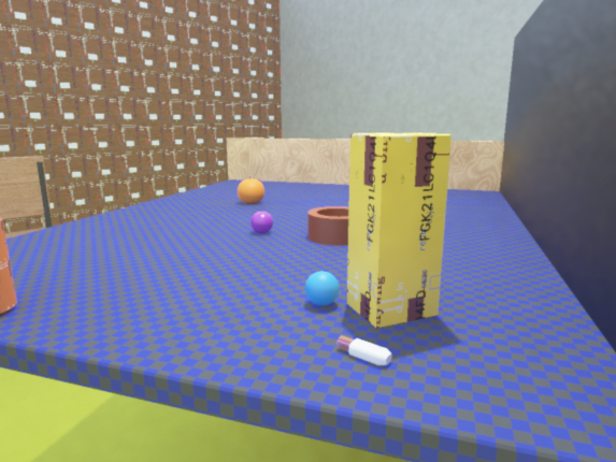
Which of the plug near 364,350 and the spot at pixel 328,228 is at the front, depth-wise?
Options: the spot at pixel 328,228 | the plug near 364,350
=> the plug near 364,350
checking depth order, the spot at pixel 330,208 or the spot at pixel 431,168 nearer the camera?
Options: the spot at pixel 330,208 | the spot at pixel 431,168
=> the spot at pixel 431,168
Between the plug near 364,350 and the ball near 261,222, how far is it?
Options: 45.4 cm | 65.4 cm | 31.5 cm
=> 45.4 cm
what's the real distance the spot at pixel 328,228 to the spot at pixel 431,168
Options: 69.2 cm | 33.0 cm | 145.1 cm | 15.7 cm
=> 33.0 cm
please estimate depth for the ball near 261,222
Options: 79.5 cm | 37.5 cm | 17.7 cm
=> 79.5 cm
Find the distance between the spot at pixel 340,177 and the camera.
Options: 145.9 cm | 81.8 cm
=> 145.9 cm
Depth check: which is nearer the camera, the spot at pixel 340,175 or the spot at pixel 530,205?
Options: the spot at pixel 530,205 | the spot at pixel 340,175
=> the spot at pixel 530,205
